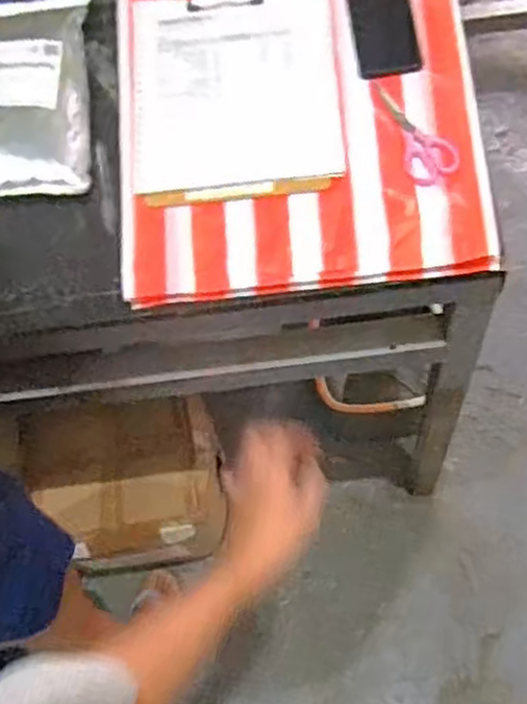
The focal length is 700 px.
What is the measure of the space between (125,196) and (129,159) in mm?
51

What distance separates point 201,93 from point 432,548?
3.270 feet

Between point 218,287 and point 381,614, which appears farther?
point 381,614

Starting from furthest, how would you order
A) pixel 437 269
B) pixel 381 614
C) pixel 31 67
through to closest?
pixel 381 614
pixel 31 67
pixel 437 269

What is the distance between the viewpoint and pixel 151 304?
31.54 inches

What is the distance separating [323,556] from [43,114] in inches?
39.76

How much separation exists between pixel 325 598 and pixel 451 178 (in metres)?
0.96

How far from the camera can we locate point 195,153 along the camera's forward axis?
2.927 feet

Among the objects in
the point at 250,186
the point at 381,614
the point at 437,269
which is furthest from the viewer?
the point at 381,614

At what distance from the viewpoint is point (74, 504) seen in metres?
1.36

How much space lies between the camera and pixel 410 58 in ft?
2.97

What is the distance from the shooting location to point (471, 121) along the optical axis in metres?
0.84

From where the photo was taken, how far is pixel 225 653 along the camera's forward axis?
1.38m

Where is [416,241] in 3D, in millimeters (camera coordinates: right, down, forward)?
(166, -112, 775)

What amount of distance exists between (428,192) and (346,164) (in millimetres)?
100

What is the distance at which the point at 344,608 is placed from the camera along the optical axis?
1429 mm

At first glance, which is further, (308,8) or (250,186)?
(308,8)

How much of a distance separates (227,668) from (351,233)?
0.98 meters

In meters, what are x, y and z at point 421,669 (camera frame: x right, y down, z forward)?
(0.324, 0.651, 1.324)

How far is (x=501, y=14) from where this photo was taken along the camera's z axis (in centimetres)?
195.1

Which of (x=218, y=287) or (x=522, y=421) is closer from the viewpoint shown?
(x=218, y=287)

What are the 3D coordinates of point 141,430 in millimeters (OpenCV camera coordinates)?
(-227, 156, 1351)

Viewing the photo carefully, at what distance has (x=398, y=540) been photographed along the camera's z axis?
1.49m
